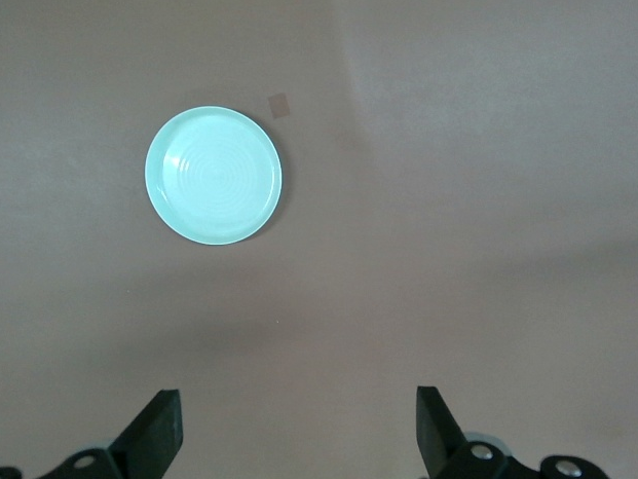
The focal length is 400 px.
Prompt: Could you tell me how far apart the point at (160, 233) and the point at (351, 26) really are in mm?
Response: 385 mm.

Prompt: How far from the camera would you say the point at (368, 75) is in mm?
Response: 531 mm.

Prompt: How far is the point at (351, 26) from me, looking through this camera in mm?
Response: 522 mm.

